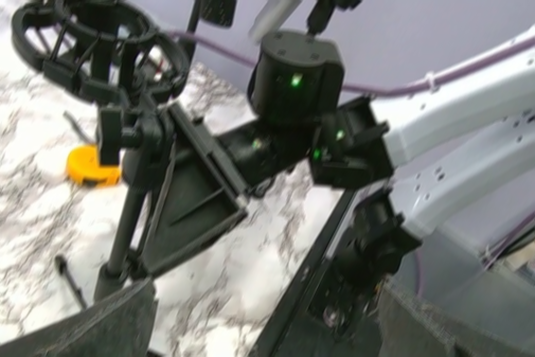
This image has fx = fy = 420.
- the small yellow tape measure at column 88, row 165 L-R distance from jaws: 234 mm to the left
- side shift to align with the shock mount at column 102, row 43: 90 mm to the left
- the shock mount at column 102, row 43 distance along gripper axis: 138 mm
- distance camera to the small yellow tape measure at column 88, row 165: 509 mm
